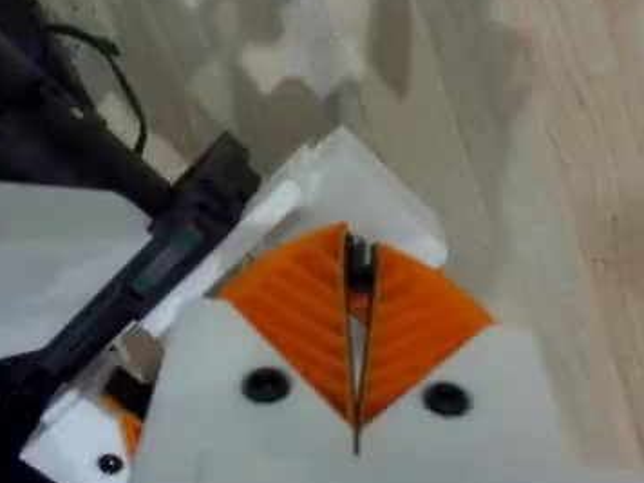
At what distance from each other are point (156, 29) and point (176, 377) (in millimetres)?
276

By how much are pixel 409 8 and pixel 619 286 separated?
0.211m

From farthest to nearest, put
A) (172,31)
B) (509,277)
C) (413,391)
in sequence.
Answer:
1. (509,277)
2. (172,31)
3. (413,391)

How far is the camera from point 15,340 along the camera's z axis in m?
0.194

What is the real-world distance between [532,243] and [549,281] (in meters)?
0.028

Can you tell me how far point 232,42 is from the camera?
0.368 metres

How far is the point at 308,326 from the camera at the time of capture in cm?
16.5

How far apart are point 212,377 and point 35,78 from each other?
0.123m

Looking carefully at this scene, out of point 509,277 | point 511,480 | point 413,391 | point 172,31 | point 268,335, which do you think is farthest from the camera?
point 509,277

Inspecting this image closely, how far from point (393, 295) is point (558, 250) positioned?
10.20 inches

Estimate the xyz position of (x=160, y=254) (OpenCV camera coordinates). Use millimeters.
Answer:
(-49, 4, 202)

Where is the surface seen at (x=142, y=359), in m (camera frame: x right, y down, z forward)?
(-0.073, 0.048, 0.274)

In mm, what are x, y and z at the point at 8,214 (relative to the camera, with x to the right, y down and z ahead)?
(-72, -6, 154)

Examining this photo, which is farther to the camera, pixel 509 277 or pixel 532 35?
pixel 509 277

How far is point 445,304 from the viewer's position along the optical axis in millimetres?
167

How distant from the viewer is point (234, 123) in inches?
15.24

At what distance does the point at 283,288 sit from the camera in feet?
0.569

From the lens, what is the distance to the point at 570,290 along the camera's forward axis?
16.03 inches

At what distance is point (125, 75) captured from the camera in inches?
15.06

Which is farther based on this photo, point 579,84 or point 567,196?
point 567,196

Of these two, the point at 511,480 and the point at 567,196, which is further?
the point at 567,196

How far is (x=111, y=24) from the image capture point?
1.220 feet
